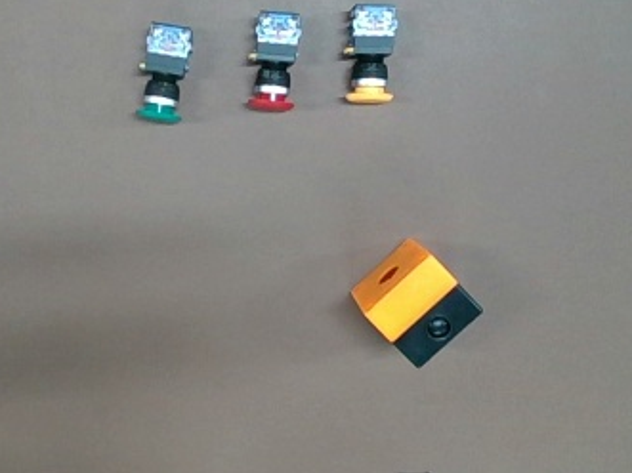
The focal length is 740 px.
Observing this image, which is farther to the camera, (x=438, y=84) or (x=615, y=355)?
(x=615, y=355)

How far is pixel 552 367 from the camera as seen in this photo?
2.330 ft

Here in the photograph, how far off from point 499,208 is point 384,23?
0.637ft

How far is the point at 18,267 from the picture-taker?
0.64m

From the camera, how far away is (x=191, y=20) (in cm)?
61.7

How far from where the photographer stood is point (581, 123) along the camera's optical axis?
67.1cm

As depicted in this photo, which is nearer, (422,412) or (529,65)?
(529,65)

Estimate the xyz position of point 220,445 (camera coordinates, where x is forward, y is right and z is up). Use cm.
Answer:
(68.8, -9.0, -19.5)

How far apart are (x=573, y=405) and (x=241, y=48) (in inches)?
17.60

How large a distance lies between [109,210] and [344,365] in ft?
0.84

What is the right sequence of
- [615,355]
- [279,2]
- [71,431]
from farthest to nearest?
1. [615,355]
2. [71,431]
3. [279,2]

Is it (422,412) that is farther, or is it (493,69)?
(422,412)

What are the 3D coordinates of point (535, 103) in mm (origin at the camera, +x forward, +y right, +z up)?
(664, 188, 116)

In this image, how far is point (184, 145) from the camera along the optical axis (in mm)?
635

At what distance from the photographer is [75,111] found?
2.028ft

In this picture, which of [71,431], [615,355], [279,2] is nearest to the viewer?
[279,2]

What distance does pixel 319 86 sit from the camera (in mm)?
640

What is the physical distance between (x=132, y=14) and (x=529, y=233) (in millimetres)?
398

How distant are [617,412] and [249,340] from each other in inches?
13.81

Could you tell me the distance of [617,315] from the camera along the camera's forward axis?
708 mm

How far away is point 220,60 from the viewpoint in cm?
62.5

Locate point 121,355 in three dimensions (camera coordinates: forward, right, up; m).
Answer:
(0.662, -0.178, -0.109)
